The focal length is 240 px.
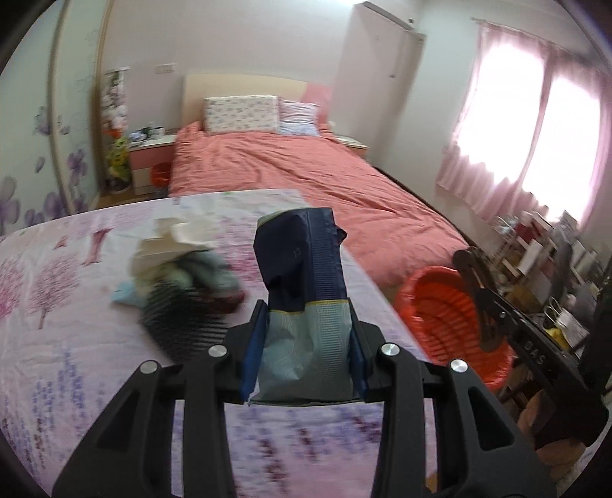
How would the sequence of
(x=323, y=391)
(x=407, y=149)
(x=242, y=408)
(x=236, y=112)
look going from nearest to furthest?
(x=323, y=391), (x=242, y=408), (x=236, y=112), (x=407, y=149)

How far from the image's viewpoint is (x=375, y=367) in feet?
0.229

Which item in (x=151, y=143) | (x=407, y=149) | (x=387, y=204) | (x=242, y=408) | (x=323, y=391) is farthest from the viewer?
(x=407, y=149)

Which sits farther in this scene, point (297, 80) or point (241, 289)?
point (297, 80)

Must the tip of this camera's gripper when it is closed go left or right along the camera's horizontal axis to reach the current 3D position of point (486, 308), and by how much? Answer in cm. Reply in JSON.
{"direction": "right", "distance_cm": 15.6}

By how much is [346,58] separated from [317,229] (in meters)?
2.820

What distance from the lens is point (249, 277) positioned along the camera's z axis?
313 millimetres

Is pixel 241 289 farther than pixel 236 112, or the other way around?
pixel 236 112

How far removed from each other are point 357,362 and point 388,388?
0.018 metres

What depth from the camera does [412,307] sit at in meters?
0.326

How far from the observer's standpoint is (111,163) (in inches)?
57.86

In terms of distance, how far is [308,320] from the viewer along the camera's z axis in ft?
0.312

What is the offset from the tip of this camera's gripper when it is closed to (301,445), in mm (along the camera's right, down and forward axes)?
(-3, 145, 32)

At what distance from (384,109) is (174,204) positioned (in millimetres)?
3078

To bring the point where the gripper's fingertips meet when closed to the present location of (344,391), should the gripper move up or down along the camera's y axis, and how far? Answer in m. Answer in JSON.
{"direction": "down", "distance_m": 0.023}

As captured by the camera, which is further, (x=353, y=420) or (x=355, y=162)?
(x=355, y=162)

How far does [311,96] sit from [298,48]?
0.564 meters

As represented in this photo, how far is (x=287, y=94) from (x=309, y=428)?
7.986 feet

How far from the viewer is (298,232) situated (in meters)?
0.113

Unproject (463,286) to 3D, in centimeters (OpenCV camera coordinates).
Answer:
(34.6, 7.9, 42.7)

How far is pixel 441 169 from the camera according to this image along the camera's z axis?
2.236 m

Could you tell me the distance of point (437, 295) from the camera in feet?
1.507

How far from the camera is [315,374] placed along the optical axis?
85 mm

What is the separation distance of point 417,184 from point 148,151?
9.599 ft

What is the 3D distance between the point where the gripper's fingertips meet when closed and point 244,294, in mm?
141

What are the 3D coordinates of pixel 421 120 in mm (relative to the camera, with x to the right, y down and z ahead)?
(1458, -1621, 2358)

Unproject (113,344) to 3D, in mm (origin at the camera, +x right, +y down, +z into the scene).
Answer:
(-217, 106, 185)
